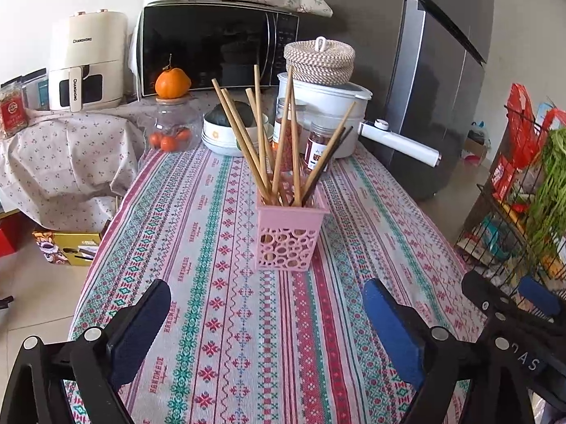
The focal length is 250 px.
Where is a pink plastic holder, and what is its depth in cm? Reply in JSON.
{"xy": [287, 232], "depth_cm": 27.9}
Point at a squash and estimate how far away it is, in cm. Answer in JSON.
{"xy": [171, 84], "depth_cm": 46.4}
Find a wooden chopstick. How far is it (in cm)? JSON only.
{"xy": [326, 154], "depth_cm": 29.1}
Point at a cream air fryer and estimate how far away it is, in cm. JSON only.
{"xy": [87, 47], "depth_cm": 40.6}
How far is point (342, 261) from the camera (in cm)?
34.2
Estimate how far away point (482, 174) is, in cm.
173.7
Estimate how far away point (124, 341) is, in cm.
6.7
